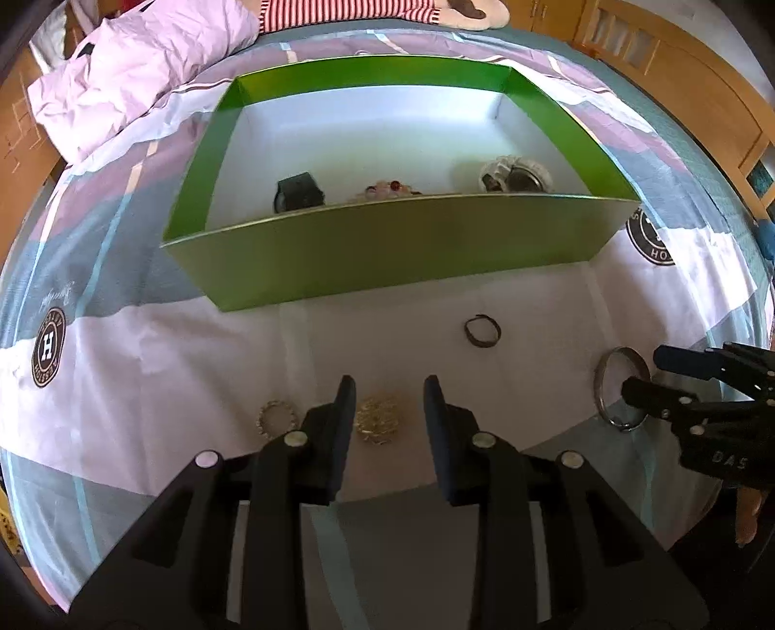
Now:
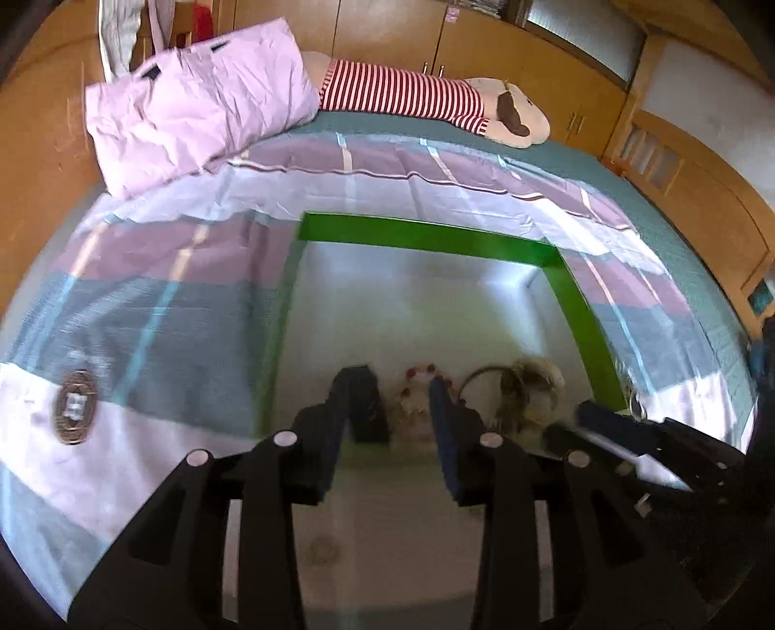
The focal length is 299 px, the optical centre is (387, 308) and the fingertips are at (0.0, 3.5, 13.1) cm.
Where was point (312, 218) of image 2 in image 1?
[244, 79]
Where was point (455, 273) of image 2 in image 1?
[410, 111]
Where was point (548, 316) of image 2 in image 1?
[524, 139]
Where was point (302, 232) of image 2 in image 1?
[236, 93]
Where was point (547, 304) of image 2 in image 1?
[520, 127]
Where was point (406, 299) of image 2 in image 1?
[359, 137]
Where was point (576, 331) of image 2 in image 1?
[559, 143]
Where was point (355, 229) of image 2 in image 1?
[290, 80]
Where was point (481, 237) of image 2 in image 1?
[429, 62]
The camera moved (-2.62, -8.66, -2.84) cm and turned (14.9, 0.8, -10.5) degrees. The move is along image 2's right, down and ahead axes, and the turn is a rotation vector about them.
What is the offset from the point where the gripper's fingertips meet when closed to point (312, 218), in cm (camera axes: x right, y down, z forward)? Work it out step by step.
In image 1: (244, 79)
Lens distortion: too large to triangulate
Estimated depth ≈ 26.1 cm
Right of the camera ≈ -7.0 cm
Down from the camera ≈ -8.3 cm
From the fingertips = (right, down, depth) - fingertips = (-7.0, -8.3, 26.1) - (0.0, 3.5, 13.1) = (-7.0, -11.8, 13.0) cm
Is that point where the fingertips would close? no
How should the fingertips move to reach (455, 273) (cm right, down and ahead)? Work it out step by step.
In image 1: (410, 111)
Lens distortion: too large to triangulate
Estimated depth ≈ 32.3 cm
Right of the camera ≈ 7.5 cm
Down from the camera ≈ -3.8 cm
From the fingertips = (right, down, depth) - fingertips = (7.5, -3.8, 32.3) - (0.0, 3.5, 13.1) = (7.5, -7.3, 19.2) cm
Is that point where the fingertips would close? no
